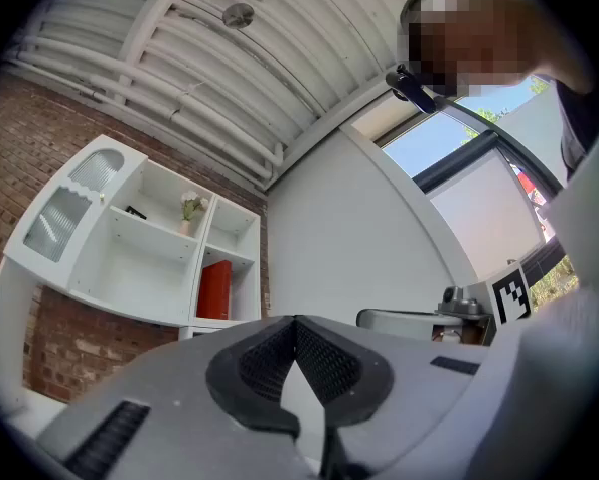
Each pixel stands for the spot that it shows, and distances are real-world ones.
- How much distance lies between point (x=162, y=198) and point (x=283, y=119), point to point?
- About 136.7 cm
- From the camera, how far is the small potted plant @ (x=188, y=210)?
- About 64.3 cm
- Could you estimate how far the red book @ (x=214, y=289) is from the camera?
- About 58.2 cm
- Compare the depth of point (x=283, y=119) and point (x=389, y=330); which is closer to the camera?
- Point (x=389, y=330)
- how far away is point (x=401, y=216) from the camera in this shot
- About 69.9 cm
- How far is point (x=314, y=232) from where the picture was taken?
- About 106.8 cm
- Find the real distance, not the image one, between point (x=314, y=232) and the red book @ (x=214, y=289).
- About 72.6 cm
